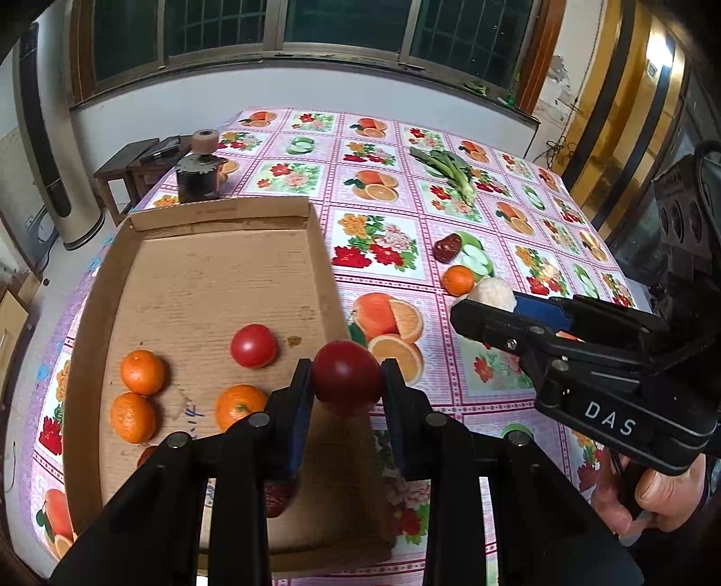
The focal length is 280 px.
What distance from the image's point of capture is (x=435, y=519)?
44 millimetres

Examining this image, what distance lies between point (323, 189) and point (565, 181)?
1535 mm

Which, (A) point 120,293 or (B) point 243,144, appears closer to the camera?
(A) point 120,293

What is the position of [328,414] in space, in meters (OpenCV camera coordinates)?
(-0.013, 0.082, 0.179)

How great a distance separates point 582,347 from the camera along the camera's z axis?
2.94 inches

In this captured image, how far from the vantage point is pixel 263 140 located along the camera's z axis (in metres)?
0.442

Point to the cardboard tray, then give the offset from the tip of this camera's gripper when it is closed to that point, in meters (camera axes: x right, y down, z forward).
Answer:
(216, 266), offset (-0.122, -0.062, 0.111)

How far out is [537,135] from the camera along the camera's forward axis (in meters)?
1.062

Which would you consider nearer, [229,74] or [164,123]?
[229,74]

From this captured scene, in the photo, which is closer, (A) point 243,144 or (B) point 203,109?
(A) point 243,144

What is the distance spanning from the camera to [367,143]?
479mm

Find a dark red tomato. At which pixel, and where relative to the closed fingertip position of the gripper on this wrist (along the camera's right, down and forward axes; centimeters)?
[347,374], offset (0.0, -0.5, -2.8)

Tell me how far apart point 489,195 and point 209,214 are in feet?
1.473

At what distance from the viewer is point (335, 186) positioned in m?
0.362

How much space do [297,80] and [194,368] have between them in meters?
1.316

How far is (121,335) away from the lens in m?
0.179

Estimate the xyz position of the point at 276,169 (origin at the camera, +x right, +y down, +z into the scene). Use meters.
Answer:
(-0.105, -0.189, 0.377)

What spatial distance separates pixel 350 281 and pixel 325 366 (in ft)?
0.536

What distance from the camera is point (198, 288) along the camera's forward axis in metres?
0.222
